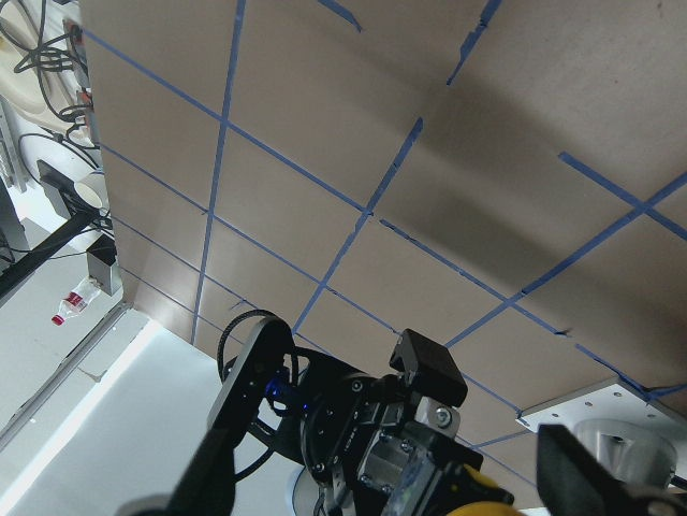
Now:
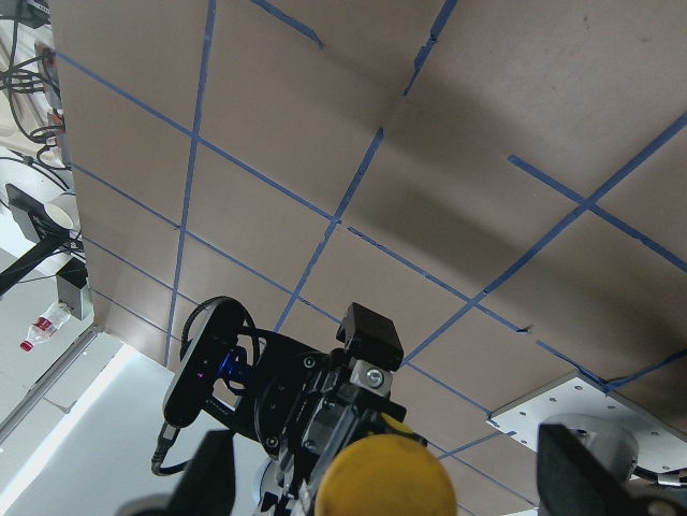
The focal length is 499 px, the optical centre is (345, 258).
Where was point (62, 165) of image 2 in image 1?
[91, 143]
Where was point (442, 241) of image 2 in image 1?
[480, 238]
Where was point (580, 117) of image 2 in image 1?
[643, 115]
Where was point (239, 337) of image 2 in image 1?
moved
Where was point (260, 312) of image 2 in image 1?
[285, 298]
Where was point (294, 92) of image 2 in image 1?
[328, 79]
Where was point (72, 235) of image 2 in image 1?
[102, 213]
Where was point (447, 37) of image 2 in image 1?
[498, 22]
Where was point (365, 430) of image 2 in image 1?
moved
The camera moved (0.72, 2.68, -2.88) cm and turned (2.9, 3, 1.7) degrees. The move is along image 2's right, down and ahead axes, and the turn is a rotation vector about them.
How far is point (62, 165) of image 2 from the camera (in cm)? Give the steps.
Same point in image 1: (91, 143)
Lens distortion: small
With the camera's turn undone = (91, 143) rotated by (-2.9, -3, -1.7) degrees = (57, 174)
Shift in y = 174 − 165 = 9 px, too small to triangulate
Depth ≈ 102.4 cm
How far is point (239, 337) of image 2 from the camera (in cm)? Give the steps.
Same point in image 1: it moved, so can't triangulate
Depth ≈ 35.7 cm
